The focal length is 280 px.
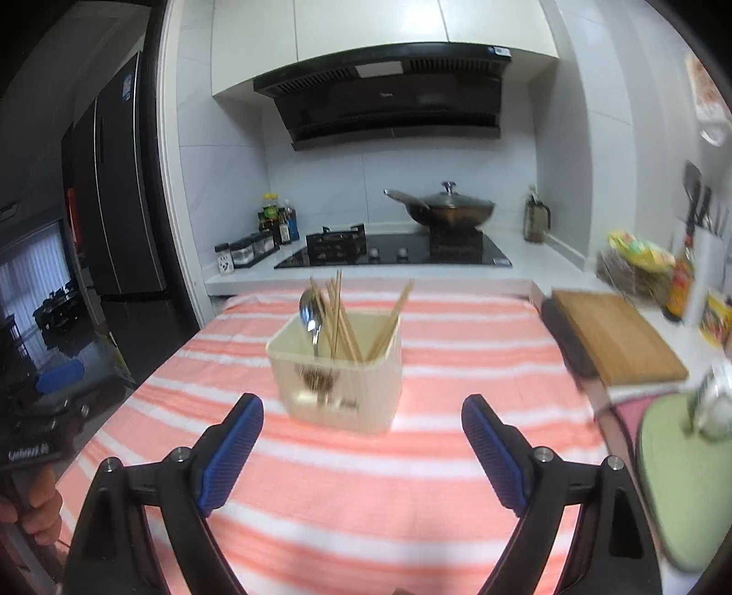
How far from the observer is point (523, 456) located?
0.074 m

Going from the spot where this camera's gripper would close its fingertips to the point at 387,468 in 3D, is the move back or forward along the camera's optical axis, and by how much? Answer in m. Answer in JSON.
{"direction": "forward", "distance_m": 0.175}

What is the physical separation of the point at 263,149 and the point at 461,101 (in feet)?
3.026

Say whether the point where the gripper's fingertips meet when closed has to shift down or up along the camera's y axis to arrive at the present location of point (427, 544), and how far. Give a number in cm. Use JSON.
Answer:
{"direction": "down", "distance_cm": 19.5}

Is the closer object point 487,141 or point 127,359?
point 487,141

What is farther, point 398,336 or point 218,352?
point 218,352

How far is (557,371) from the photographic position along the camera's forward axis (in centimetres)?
38.9

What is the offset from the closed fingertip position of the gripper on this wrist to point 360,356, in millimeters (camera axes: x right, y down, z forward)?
(-2, 21, 271)

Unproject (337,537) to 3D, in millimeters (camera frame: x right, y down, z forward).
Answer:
(-25, 232, 227)

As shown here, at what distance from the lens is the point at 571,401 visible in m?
0.327

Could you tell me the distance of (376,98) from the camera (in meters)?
0.815

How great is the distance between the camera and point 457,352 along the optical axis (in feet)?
1.616

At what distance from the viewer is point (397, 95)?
31.39 inches

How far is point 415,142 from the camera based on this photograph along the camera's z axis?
101.9cm

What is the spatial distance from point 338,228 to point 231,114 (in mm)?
748

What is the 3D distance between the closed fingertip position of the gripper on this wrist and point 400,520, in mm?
217

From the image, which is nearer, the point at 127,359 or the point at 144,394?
the point at 144,394

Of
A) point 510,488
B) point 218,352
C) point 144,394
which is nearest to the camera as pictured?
point 510,488

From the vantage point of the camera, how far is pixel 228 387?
461 millimetres

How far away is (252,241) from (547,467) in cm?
109.4

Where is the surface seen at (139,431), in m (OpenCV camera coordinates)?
(-0.398, 0.206, 0.354)

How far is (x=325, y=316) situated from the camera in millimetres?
422

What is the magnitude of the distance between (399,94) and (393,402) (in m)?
1.028

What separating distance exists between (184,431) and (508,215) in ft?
4.363

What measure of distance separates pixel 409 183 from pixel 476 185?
0.294 m

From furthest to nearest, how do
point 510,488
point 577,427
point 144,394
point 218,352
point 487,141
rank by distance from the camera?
1. point 487,141
2. point 218,352
3. point 144,394
4. point 577,427
5. point 510,488

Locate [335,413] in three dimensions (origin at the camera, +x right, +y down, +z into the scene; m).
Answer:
(-0.034, 0.127, 0.349)
